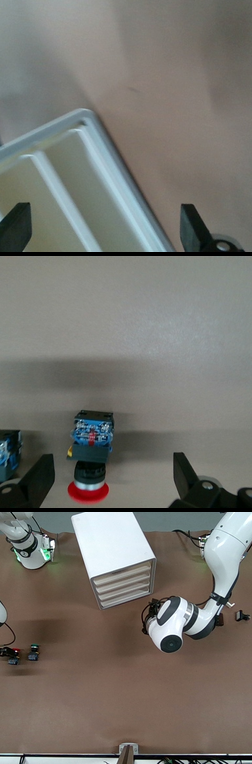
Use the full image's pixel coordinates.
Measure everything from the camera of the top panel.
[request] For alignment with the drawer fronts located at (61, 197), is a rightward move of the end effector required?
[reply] No.
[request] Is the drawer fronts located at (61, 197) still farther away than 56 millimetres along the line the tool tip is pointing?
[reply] Yes.
